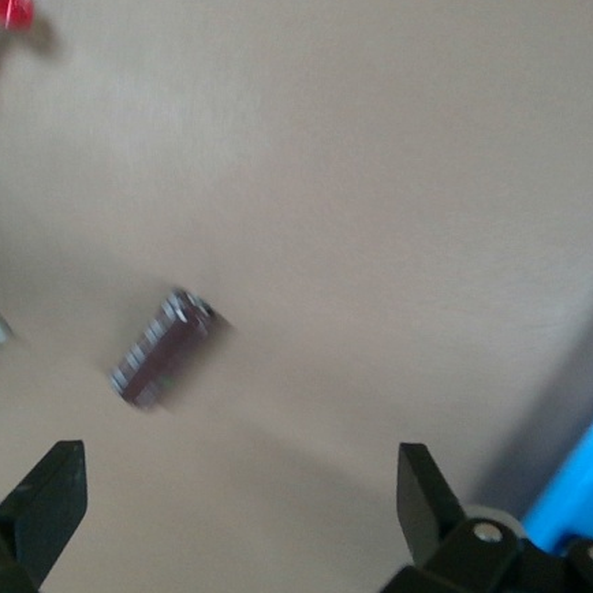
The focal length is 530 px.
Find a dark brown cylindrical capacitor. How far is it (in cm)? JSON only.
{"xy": [183, 320], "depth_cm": 27.3}
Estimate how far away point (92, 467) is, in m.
0.306
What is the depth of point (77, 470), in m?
0.145
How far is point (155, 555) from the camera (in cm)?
30.7
